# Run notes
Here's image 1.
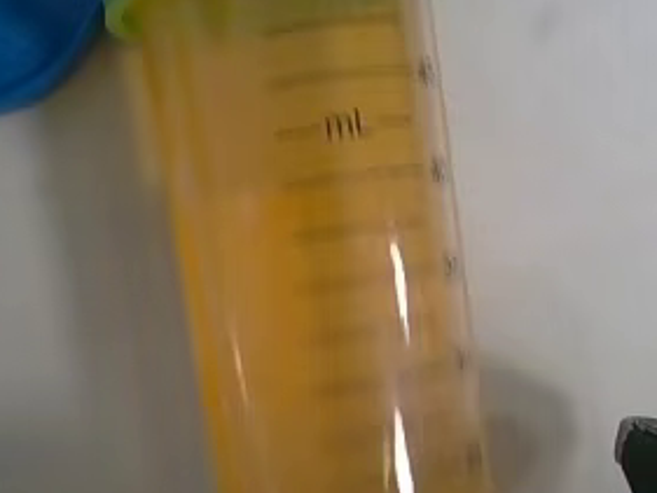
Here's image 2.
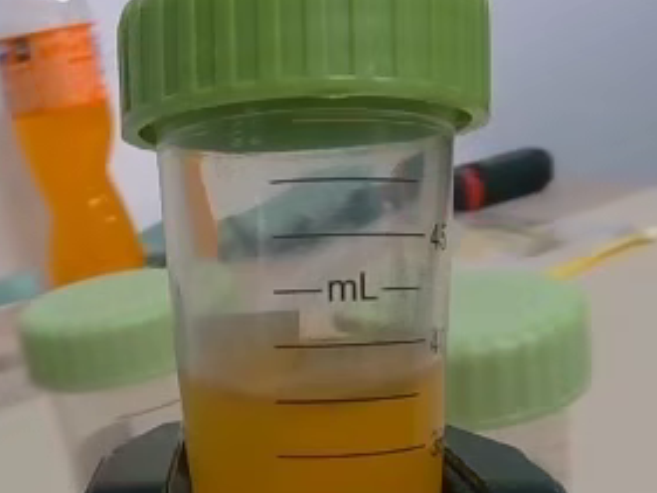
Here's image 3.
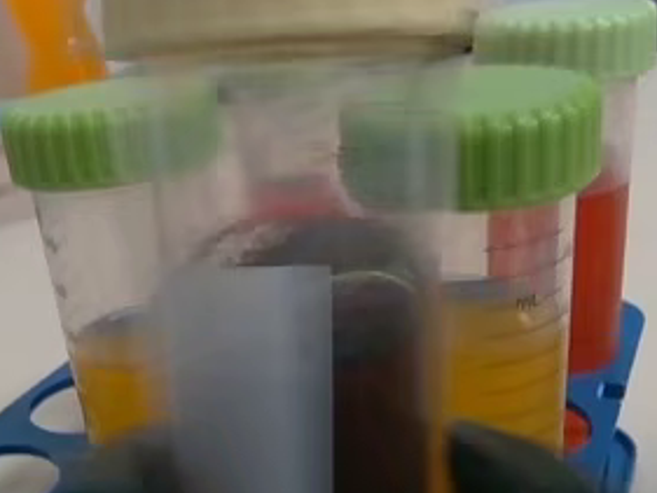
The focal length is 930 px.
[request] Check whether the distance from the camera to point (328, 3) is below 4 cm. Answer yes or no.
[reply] No.
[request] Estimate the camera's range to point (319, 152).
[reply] 8.4 cm.
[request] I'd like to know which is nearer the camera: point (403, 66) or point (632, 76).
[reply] Point (403, 66).
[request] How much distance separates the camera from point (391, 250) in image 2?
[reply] 8.2 cm.
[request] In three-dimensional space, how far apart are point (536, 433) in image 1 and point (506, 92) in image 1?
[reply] 4.1 cm.
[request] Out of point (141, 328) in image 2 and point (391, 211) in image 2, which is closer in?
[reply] Point (391, 211) in image 2.
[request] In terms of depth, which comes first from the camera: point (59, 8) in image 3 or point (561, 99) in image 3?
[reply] Point (561, 99) in image 3.
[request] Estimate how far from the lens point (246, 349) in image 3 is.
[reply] 8.3 cm.
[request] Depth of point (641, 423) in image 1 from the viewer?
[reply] 9.8 cm.
